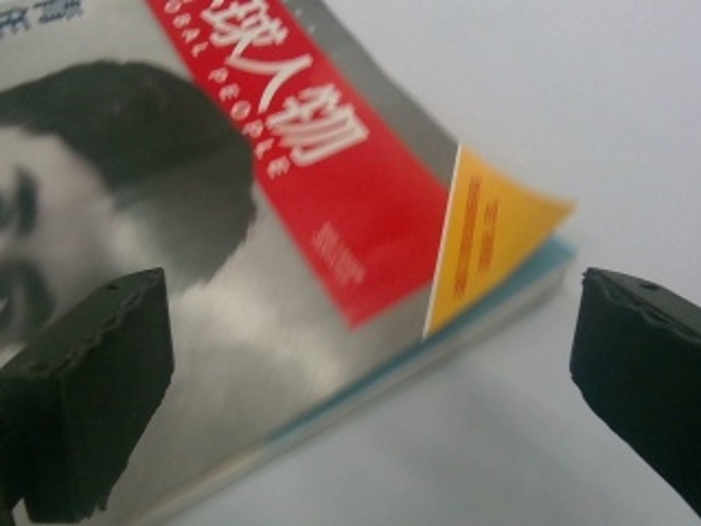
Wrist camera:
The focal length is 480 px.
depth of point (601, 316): 8cm
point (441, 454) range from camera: 12cm
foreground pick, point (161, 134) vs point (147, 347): point (147, 347)
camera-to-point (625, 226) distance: 15cm
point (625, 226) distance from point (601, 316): 9cm
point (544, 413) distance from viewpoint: 12cm
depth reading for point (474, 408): 12cm
